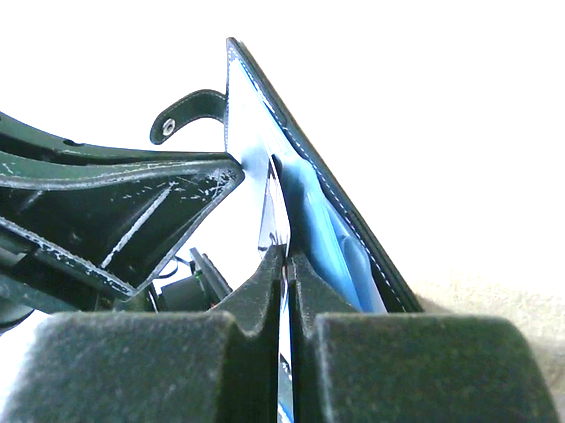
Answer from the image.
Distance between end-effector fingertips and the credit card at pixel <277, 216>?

17 millimeters

